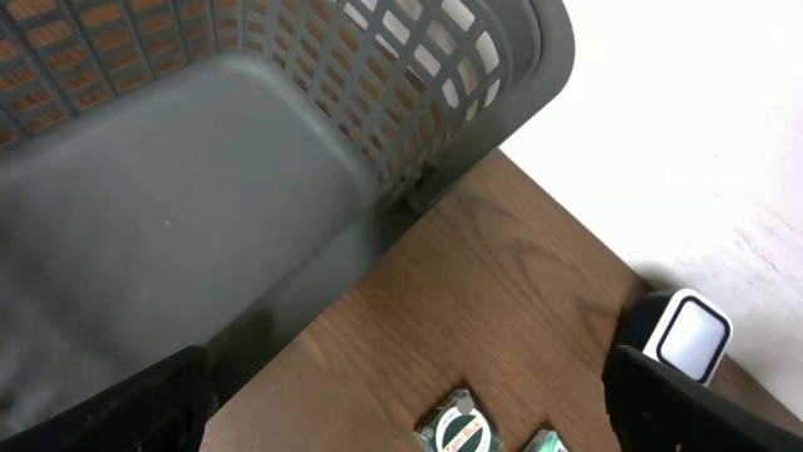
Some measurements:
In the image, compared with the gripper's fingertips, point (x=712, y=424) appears lower.
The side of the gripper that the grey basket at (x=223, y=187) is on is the left.
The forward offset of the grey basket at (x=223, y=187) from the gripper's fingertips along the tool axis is 10.9 inches.
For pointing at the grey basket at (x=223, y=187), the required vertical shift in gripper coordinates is down.
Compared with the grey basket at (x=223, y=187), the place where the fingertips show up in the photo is lower.
